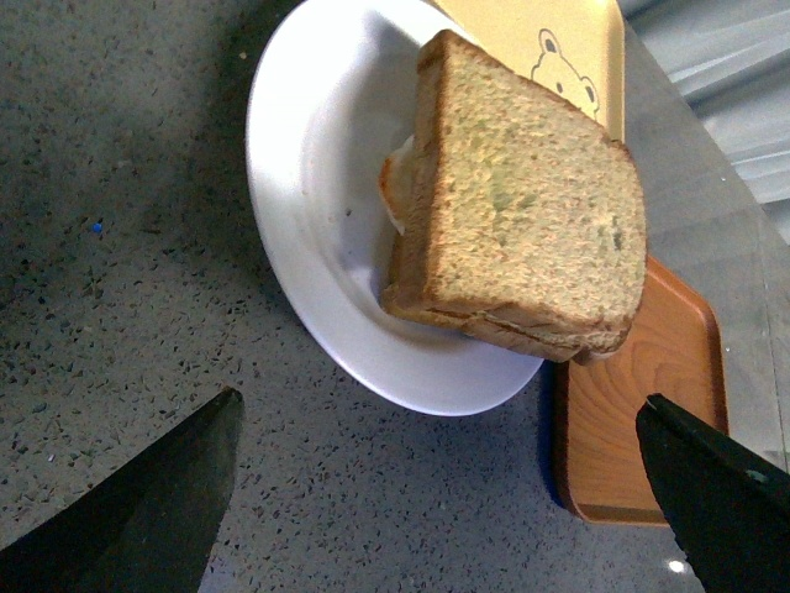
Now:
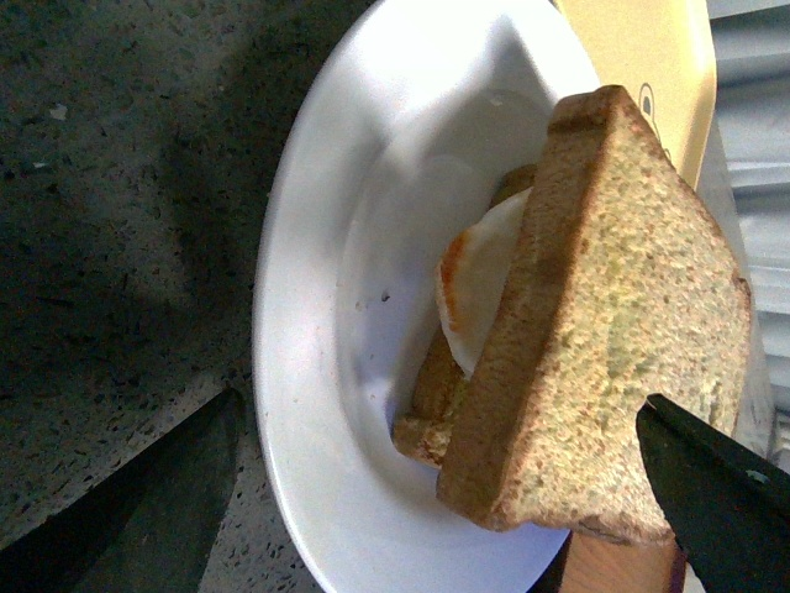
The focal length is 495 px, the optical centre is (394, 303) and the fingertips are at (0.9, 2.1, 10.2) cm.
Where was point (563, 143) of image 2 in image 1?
[425, 75]
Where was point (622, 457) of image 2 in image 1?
[527, 263]
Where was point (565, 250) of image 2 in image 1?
[434, 134]
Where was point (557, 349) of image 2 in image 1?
[445, 193]
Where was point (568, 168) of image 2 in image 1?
[428, 88]
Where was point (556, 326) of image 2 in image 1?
[439, 179]
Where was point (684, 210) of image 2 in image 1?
[531, 97]
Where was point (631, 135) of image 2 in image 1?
[466, 56]
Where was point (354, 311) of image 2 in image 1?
[328, 223]
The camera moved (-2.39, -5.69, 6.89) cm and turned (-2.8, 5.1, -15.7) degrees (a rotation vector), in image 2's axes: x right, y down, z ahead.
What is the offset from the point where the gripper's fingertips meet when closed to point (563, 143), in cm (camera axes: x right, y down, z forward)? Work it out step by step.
In image 1: (425, 75)
Lens distortion: small
Without the rotation = (425, 75) rotated by (2.8, -5.1, 15.7) degrees = (446, 58)
Parallax in x = 446 - 563 = -117 px
Pixels from centre = 446 - 394 = 52 px
Depth = (focal length · move right - pixels from centre · move ahead) / parallax = (495 · (-2.39) - 52 · 6.89) / (-117) = (-1183.05 - 358.28) / (-117) = -1541.33 / (-117) = 13.2 cm
Right of the camera = (x - centre x) · depth / focal length = (563 - 394) · 13.2 / 495 = 4.5 cm
Down from the camera = (y - centre y) · depth / focal length = (143 - 303) · 13.2 / 495 = -4.3 cm
From the fingertips = (right, down, depth) - fingertips = (4.5, -4.3, 13.2) - (0.9, 2.1, 10.2) = (3.6, -6.4, 3.0) cm
Between the fingers? no
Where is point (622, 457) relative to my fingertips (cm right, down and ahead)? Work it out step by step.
In image 1: (527, 263)
Lens distortion: small
Without the rotation = (527, 263) rotated by (2.8, -5.1, 15.7) degrees = (491, 271)
Parallax in y = 271 - 457 = -186 px
Pixels from centre = 271 - 303 = -32 px
Depth = (focal length · move down - pixels from centre · move ahead) / parallax = (495 · (-5.69) - (-32) · 6.89) / (-186) = (-2816.55 - (-220.48)) / (-186) = -2596.07 / (-186) = 14.0 cm
Right of the camera = (x - centre x) · depth / focal length = (622 - 394) · 14.0 / 495 = 6.4 cm
Down from the camera = (y - centre y) · depth / focal length = (457 - 303) · 14.0 / 495 = 4.4 cm
From the fingertips = (right, down, depth) - fingertips = (6.4, 4.4, 14.0) - (0.9, 2.1, 10.2) = (5.5, 2.3, 3.8) cm
Between the fingers? no
